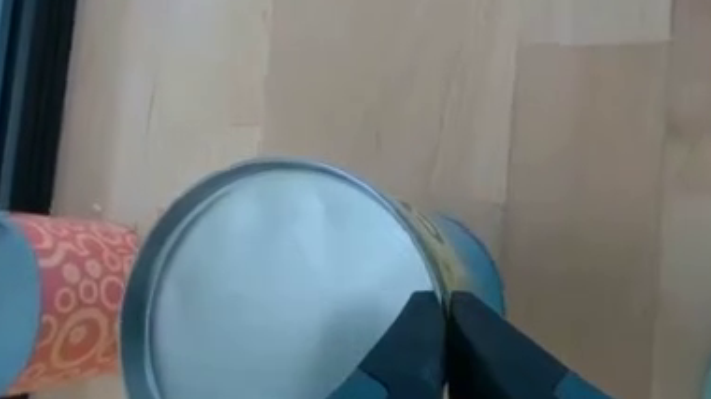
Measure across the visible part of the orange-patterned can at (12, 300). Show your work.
Physical size: about 5.8 cm
Edge pixels: (1, 396), (23, 214)
Size in the image = sqrt((23 - 1)^2 + (396 - 214)^2) = 183 px
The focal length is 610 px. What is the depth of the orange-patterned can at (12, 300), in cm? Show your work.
Depth = focal length * physical size / size in the image = 610 * 5.8 / 183 = 19.3 cm
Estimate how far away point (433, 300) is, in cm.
10.0
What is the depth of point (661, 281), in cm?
18.3
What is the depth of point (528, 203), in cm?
19.7
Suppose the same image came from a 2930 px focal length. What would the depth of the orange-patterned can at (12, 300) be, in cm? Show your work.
Depth = focal length * physical size / size in the image = 2930 * 5.8 / 183 = 92.9 cm
